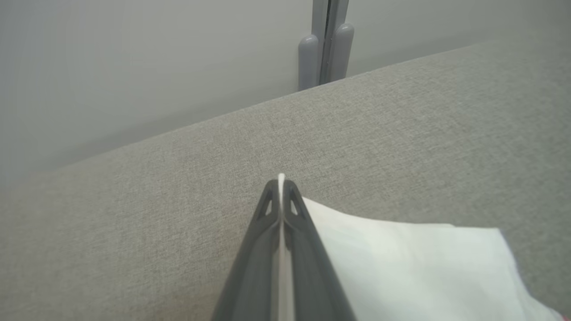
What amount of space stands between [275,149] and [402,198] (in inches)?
3.10

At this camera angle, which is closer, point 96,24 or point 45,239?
point 45,239

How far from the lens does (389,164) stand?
129mm

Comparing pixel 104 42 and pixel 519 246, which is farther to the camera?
pixel 104 42

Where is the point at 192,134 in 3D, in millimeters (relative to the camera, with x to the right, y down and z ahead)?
(-65, -26, 154)

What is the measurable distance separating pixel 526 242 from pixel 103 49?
476 mm

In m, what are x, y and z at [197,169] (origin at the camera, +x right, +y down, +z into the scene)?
(-0.057, -0.001, 0.141)

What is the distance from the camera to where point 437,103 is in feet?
0.50

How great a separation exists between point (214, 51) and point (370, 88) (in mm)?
278

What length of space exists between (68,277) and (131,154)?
0.08 meters

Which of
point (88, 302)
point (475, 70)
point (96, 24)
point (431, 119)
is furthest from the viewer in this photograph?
point (96, 24)

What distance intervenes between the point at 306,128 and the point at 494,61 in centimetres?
17.8

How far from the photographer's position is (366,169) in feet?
0.42

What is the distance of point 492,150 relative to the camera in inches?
5.21

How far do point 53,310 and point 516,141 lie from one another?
0.929ft

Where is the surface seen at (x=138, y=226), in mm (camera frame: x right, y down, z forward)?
(-86, 32, 125)

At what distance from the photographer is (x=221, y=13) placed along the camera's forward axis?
30.5 centimetres

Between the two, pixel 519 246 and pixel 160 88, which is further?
pixel 160 88

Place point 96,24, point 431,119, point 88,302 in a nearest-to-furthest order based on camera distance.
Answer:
point 88,302
point 431,119
point 96,24

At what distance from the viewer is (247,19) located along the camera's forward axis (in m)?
0.32

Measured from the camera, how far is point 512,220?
112 millimetres

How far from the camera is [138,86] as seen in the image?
1.143 ft

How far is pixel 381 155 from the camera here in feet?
0.43
